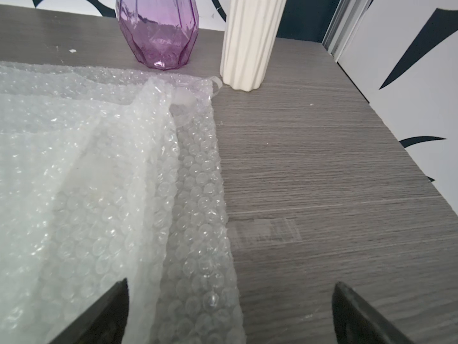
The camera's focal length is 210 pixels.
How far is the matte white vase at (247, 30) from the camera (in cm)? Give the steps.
Actual size ≈ 5.5 cm
Opposite edges: (226, 28), (276, 34)
Apparent size = sqrt((276 - 226)^2 + (34 - 28)^2) = 50 px
Distance from the camera = focal length * actual size / apparent size = 210 * 5.5 / 50 = 23.1 cm
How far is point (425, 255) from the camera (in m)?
0.175
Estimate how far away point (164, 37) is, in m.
0.245
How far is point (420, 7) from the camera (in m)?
0.309
